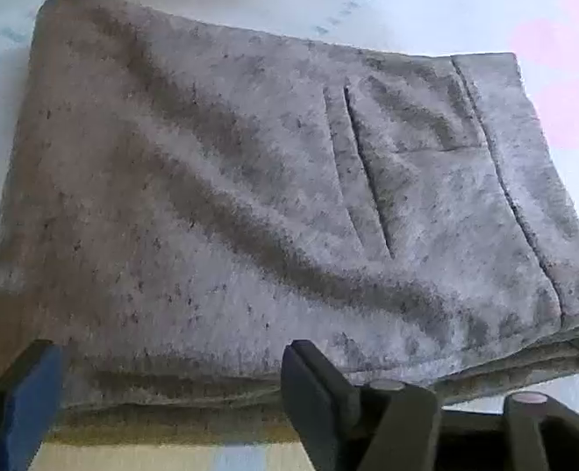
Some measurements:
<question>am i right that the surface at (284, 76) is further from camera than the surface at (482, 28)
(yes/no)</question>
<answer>No.</answer>
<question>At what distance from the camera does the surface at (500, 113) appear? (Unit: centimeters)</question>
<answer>It's about 32.5cm away.</answer>
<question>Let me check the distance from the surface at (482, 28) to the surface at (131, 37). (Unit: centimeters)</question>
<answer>It comes to 27.4cm.</answer>
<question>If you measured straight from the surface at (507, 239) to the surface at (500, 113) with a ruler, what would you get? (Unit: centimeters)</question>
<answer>My estimate is 7.7cm.</answer>
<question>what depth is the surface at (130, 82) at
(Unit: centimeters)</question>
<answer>I'd say 30.8cm.</answer>
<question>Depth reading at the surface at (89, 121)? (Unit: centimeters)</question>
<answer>The camera is 29.2cm from the surface at (89, 121).</answer>
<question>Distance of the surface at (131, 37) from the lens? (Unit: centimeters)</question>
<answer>I'd estimate 32.2cm.</answer>
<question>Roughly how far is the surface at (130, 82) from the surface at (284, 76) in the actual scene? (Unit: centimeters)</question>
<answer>Just about 7.5cm.</answer>
